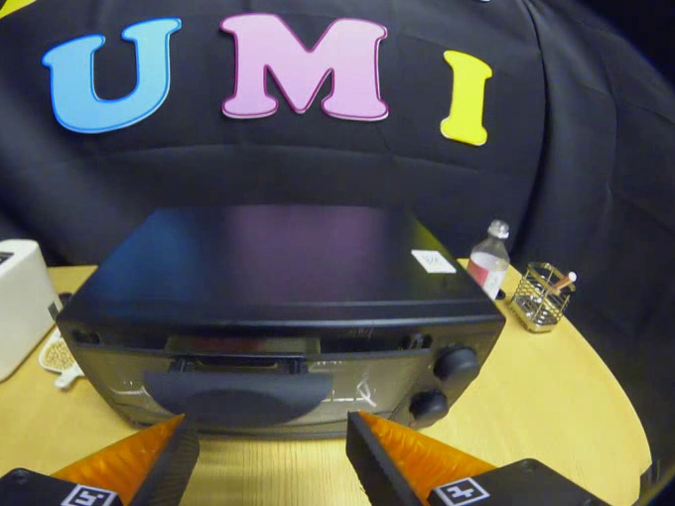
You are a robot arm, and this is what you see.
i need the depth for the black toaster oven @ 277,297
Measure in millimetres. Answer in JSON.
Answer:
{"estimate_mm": 210}
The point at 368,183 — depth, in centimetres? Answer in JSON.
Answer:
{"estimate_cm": 78.4}
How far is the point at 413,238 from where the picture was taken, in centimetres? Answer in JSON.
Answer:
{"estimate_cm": 33.2}
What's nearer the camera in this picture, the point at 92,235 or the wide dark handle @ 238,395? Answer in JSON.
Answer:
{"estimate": "wide dark handle @ 238,395"}
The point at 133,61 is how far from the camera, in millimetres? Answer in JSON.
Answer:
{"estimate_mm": 492}
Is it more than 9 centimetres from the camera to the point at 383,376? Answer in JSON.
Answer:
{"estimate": true}
